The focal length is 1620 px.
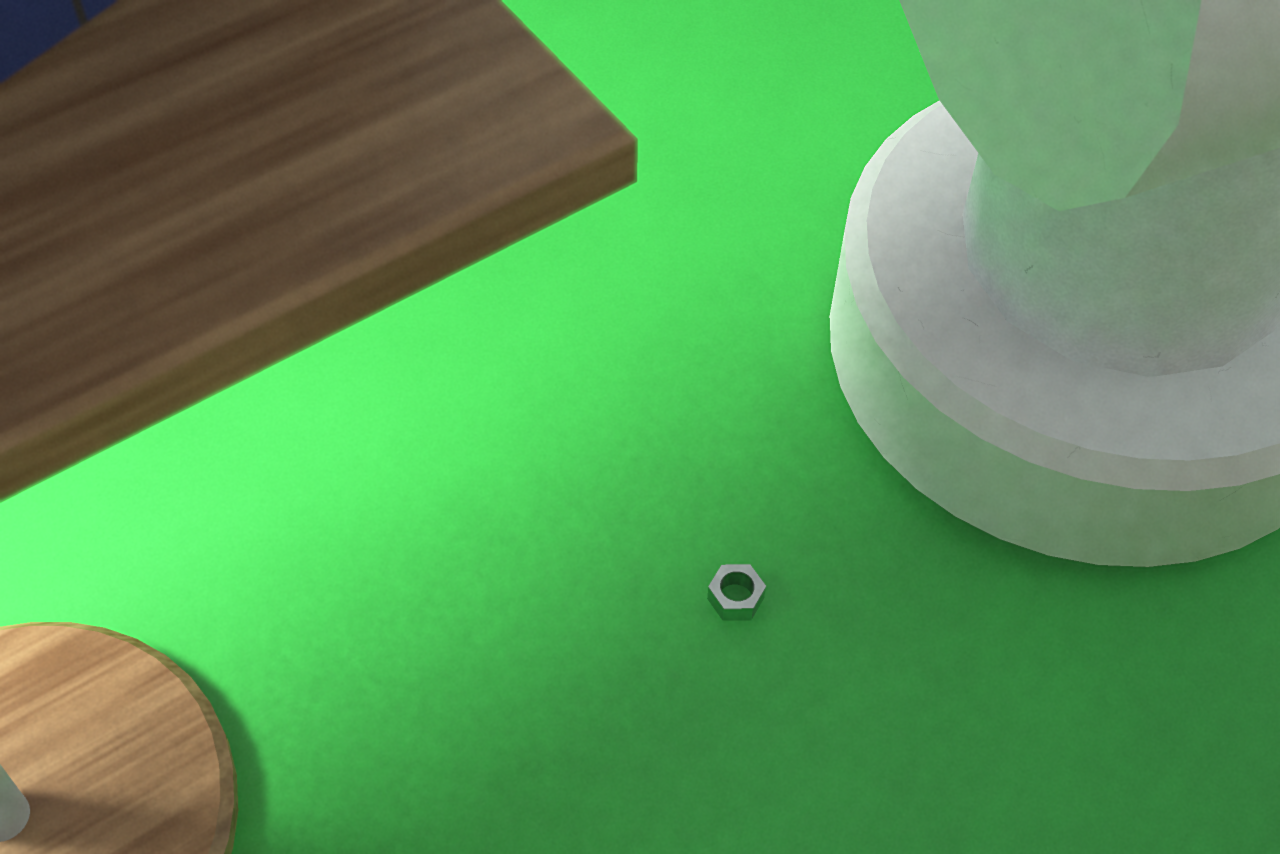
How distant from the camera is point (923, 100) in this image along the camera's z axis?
0.40 m

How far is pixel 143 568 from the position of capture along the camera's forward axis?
31.8cm

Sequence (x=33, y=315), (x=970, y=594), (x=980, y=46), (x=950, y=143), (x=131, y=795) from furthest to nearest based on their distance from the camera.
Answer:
(x=950, y=143) → (x=970, y=594) → (x=131, y=795) → (x=980, y=46) → (x=33, y=315)

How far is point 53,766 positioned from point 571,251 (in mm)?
156

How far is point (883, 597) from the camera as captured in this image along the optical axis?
317 millimetres

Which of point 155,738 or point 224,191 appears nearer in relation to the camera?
point 224,191

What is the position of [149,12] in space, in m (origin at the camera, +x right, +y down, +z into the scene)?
(-0.051, -0.043, 0.167)

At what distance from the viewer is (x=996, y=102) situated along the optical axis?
26.2 cm

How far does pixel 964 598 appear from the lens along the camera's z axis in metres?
0.32

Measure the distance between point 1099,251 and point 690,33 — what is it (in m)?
0.16

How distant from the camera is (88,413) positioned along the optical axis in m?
0.14

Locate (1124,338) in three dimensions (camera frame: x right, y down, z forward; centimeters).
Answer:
(8.9, -1.6, 29.8)

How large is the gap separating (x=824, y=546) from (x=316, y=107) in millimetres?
186

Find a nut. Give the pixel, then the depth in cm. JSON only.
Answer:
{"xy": [736, 578], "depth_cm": 31.6}

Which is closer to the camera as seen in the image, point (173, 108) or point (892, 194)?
point (173, 108)

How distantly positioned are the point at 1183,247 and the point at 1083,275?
19 millimetres

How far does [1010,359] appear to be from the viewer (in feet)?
1.01

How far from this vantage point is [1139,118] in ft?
0.74
